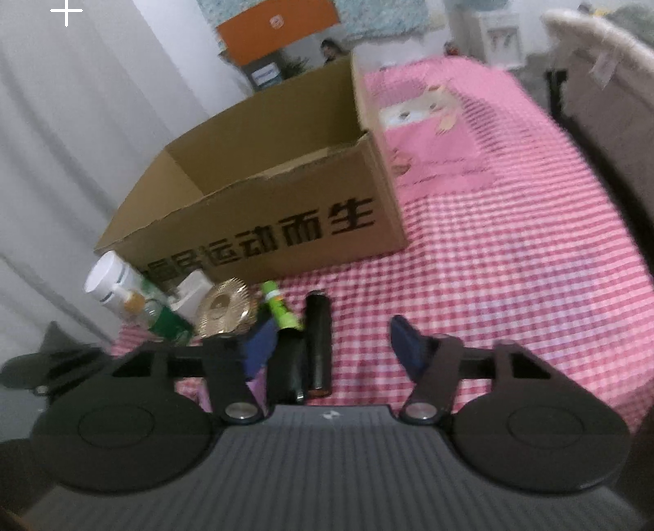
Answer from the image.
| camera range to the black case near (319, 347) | 8in |
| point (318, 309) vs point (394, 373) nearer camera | point (394, 373) |
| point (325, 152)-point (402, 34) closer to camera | point (325, 152) |
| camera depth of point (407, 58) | 60in |
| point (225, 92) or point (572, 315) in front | point (572, 315) |
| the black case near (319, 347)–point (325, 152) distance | 11in |
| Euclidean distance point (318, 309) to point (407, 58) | 72in |
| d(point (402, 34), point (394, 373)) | 72in |
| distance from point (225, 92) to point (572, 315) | 72in |
